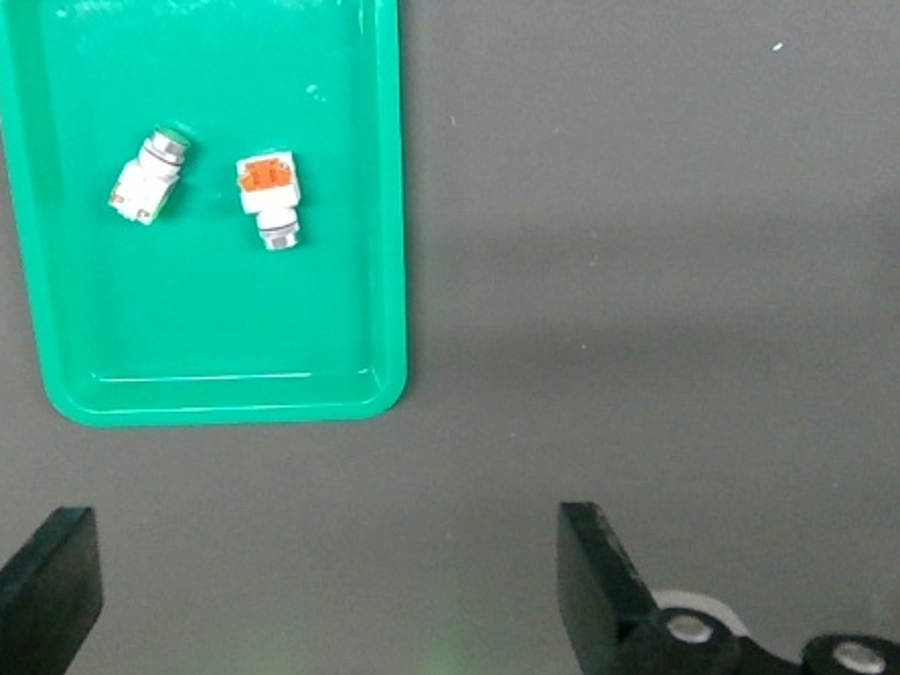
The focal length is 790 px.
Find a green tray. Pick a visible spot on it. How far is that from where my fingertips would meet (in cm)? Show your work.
Where the fingertips would meet: pixel (331, 557), depth ≈ 16.4 cm
Green tray: pixel (256, 47), depth ≈ 53.1 cm
Ahead = object depth − fingertip depth = 53.1 − 16.4 = 36.7 cm
Right of the fingertips ≈ -7.4 cm
Down from the fingertips ≈ -20.6 cm
Distance = √(ahead² + right² + down²) = √(36.7² + (-7.4)² + (-20.6)²) = 42.7 cm
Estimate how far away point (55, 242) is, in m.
0.551
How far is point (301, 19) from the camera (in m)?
0.526
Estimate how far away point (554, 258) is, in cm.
57.5
